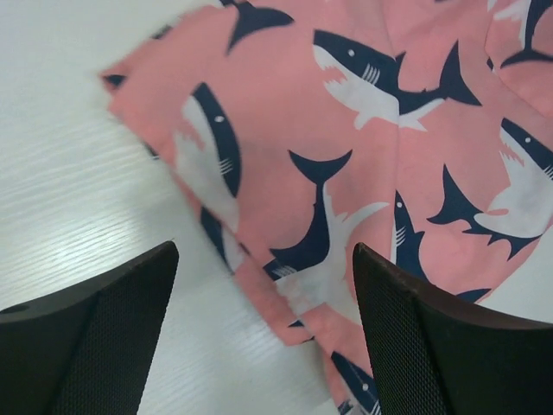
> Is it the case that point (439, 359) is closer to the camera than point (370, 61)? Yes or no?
Yes
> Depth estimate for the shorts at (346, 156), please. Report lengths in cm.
23.8 centimeters
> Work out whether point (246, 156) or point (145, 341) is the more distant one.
Point (246, 156)
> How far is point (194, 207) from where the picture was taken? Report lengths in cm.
23.4 centimeters
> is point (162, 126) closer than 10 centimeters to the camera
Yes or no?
No
